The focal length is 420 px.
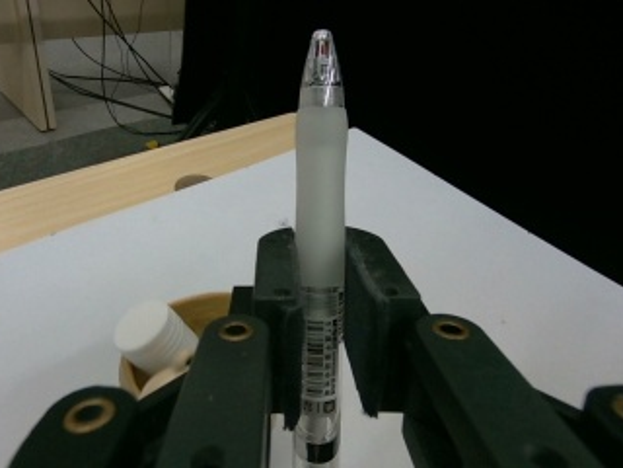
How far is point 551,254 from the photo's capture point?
45.9cm

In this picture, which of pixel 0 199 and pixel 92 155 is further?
pixel 92 155

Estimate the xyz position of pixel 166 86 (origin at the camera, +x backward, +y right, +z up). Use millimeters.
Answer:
(-1979, -697, 705)

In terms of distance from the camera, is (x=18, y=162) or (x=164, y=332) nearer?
(x=164, y=332)

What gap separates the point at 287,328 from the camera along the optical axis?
2.74 inches

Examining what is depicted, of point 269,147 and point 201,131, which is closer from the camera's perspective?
point 269,147

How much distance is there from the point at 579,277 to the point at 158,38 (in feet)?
6.794

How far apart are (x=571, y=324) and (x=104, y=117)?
1817mm

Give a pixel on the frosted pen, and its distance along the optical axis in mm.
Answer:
(322, 195), 81 mm

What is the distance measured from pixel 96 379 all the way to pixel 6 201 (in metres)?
0.213

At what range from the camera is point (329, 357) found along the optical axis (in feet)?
0.283

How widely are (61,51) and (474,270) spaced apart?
2.256m

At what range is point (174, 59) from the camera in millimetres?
2047

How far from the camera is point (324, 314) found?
87mm

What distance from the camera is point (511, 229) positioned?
477 millimetres

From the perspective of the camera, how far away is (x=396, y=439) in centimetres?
26.1

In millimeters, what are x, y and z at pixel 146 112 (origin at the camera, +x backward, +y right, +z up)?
(-1810, -725, 536)

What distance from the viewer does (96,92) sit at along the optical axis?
6.056 ft
